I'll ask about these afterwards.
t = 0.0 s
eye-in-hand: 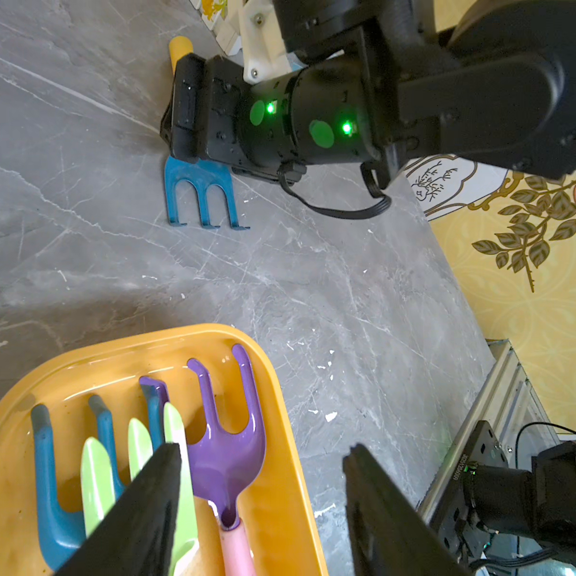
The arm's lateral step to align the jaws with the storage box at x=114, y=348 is 3.0 inches left.
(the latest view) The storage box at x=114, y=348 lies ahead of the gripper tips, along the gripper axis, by 3.1 inches.
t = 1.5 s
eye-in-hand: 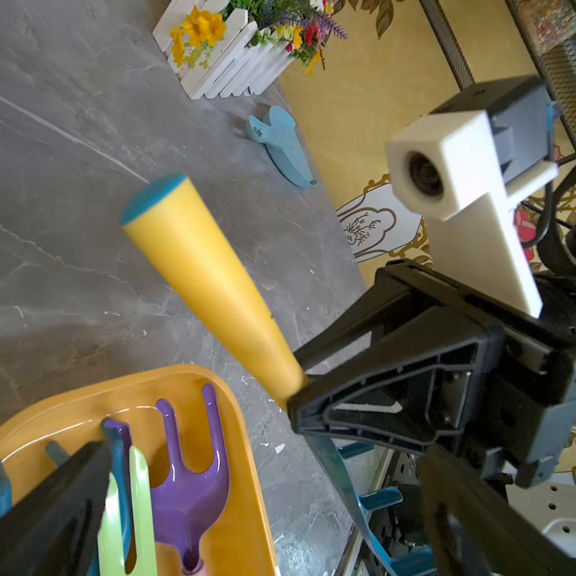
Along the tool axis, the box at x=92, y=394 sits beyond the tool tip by 2.6 inches.
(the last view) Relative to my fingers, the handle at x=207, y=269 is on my left.
